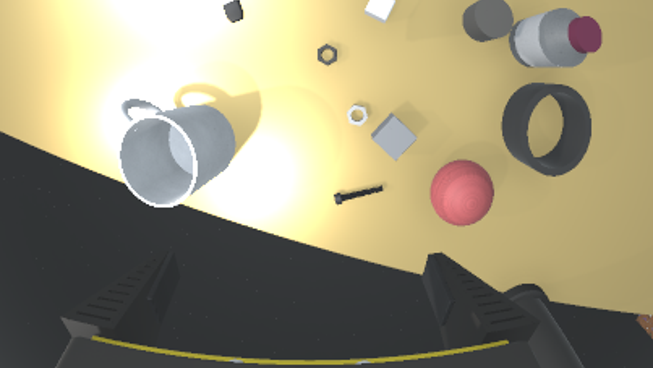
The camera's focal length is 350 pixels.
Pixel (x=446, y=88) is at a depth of thirty-three centimetres.
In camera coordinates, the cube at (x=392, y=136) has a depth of thirty-two centimetres.
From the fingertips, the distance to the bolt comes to twenty-three centimetres.
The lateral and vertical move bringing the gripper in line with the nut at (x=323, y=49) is two centimetres right and seven centimetres up.
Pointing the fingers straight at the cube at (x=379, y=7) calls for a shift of seven centimetres right and eleven centimetres up.
